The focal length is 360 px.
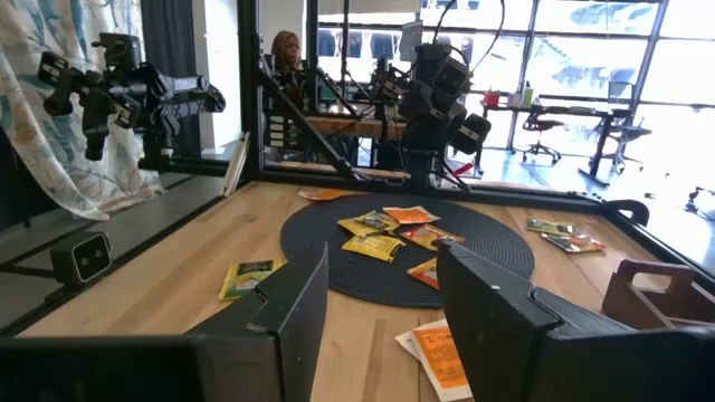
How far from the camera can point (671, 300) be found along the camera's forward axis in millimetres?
389

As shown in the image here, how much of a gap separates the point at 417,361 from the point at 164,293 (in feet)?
0.917

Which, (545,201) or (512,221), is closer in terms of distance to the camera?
(512,221)

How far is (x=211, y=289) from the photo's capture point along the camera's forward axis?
0.411 m

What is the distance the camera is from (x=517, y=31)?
448.7cm

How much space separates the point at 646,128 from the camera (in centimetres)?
415.4

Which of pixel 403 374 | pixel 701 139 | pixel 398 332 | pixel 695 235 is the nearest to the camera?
pixel 403 374

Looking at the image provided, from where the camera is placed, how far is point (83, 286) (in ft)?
1.280

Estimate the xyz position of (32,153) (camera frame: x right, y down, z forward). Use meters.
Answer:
(-2.028, -0.282, 2.258)

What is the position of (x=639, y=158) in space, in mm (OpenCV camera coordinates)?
(3337, -475, 4218)

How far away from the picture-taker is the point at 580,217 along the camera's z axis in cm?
69.4

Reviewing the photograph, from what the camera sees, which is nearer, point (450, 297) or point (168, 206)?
point (450, 297)

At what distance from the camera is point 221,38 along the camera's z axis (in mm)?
3626

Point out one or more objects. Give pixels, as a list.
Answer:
- disc (493, 256)

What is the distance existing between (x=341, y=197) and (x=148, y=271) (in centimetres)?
38.0

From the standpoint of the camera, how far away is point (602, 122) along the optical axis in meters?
4.316

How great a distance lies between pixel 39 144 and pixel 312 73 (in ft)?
6.059

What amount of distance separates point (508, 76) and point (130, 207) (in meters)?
4.456
